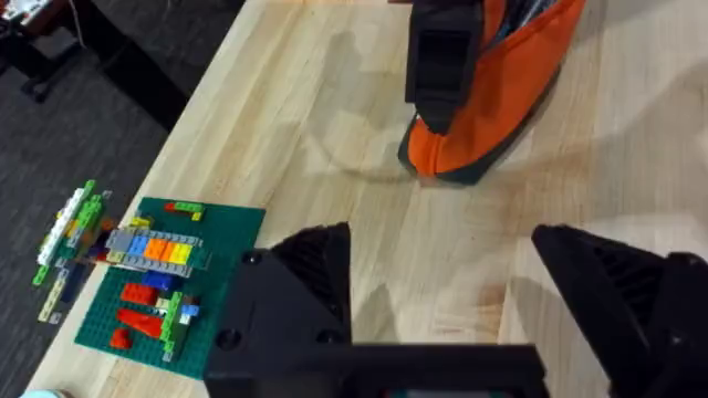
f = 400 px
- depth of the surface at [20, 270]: 175.2 centimetres
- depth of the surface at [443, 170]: 32.7 centimetres
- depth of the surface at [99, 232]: 33.6 centimetres
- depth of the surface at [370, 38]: 47.0 centimetres
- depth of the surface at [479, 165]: 34.9 centimetres
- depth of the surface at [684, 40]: 35.6 centimetres
